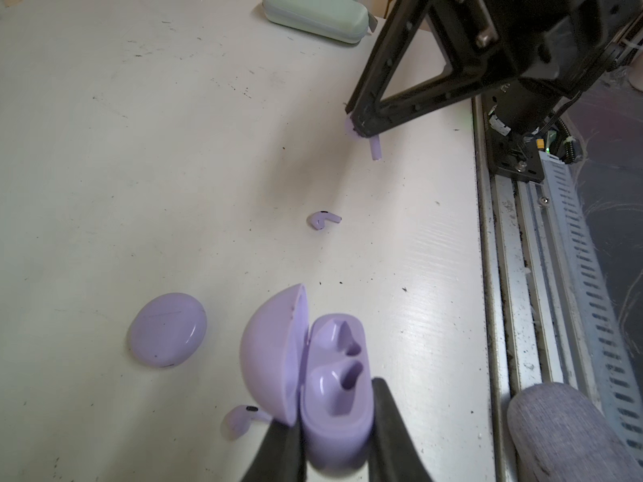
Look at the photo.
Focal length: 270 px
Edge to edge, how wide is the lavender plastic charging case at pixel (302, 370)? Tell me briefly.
Around 4 cm, I'd say.
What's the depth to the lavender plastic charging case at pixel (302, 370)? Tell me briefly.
It's about 8 cm away.
